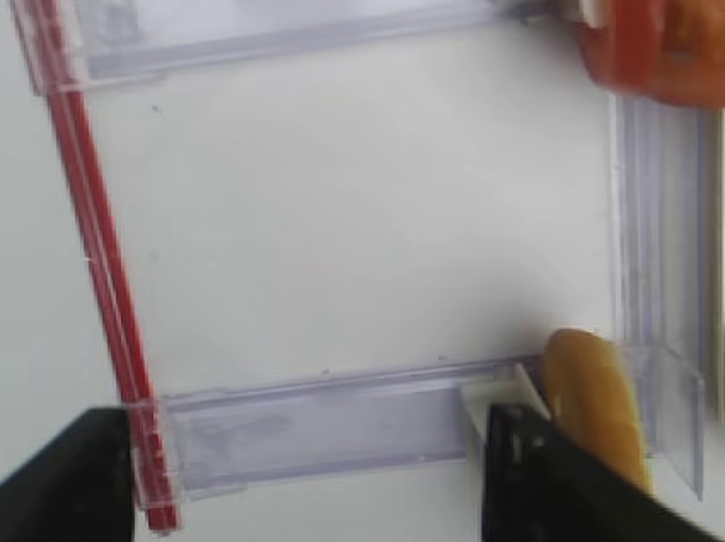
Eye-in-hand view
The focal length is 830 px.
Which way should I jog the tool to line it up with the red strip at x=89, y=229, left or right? left
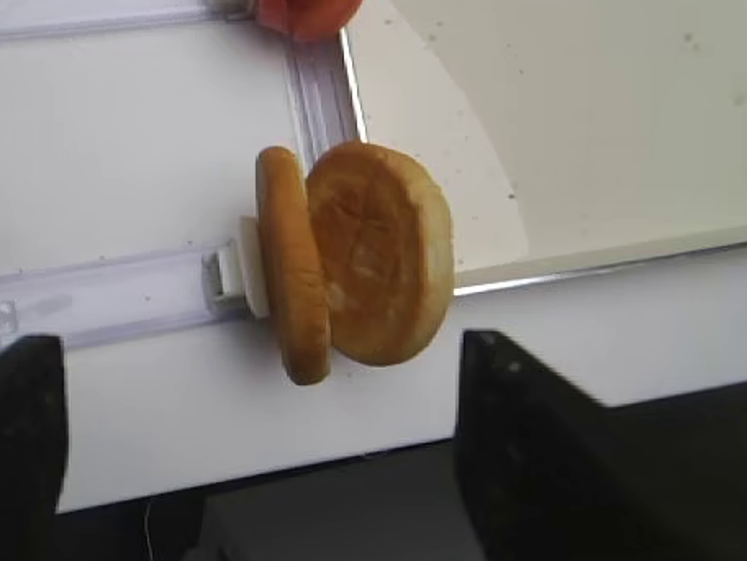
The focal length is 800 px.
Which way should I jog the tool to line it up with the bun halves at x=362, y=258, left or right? right
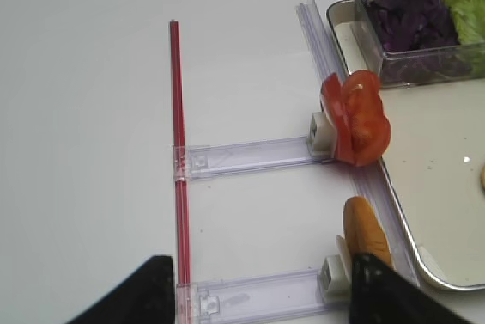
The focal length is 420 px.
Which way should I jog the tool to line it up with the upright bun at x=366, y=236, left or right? right
